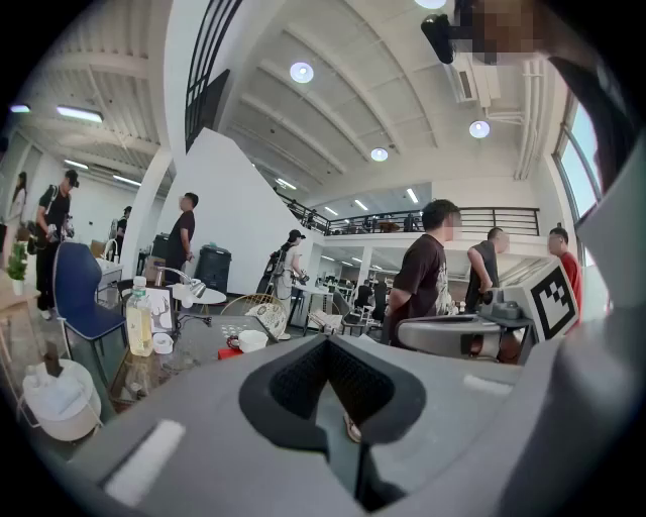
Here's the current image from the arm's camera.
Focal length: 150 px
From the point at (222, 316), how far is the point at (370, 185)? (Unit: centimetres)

625.1 centimetres

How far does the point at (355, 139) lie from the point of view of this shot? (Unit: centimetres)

462.9 centimetres

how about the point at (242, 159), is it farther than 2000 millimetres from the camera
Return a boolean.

true

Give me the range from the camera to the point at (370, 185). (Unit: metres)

5.504 metres

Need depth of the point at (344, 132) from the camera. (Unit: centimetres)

433.2 centimetres

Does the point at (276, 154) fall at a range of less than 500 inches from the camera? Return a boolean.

true

